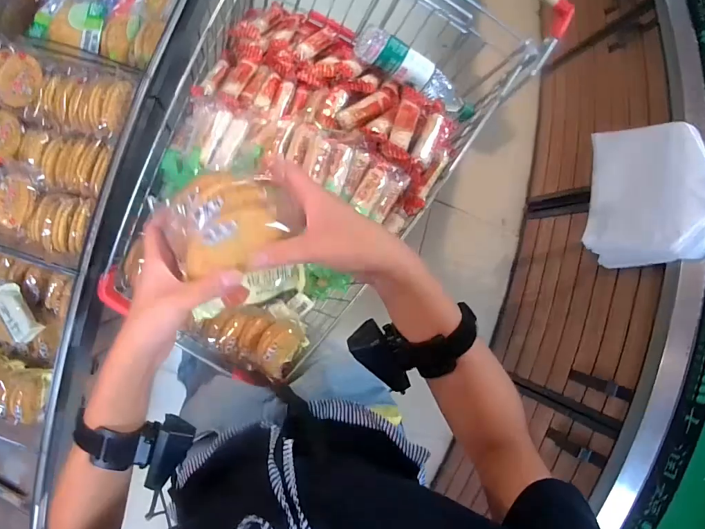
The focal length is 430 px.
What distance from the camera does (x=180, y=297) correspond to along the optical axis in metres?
0.300

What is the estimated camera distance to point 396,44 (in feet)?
2.032

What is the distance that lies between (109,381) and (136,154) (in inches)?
20.48

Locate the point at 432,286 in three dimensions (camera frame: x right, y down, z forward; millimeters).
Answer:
(61, 16, 319)

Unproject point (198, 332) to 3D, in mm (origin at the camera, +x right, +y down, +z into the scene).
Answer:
(-247, 112, 655)

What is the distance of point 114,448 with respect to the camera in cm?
28.3

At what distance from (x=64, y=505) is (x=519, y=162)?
1.703m

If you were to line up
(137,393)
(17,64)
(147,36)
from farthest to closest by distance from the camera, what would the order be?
(147,36)
(17,64)
(137,393)

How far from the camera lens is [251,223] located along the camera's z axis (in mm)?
318

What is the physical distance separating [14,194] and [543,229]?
5.008ft

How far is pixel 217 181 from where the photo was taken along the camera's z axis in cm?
32.8

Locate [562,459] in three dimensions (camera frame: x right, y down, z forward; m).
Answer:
(0.603, 0.508, 0.968)

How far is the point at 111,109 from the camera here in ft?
1.604

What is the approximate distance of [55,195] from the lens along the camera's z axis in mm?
474

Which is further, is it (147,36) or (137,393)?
(147,36)

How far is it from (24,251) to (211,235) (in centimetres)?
40.3

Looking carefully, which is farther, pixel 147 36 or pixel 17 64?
pixel 147 36

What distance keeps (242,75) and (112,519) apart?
641 millimetres

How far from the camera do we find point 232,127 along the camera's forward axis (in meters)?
0.580

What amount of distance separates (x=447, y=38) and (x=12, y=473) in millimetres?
1196

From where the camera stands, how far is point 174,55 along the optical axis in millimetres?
691

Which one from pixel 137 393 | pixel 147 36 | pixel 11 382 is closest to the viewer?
pixel 137 393

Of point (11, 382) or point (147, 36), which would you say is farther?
point (147, 36)
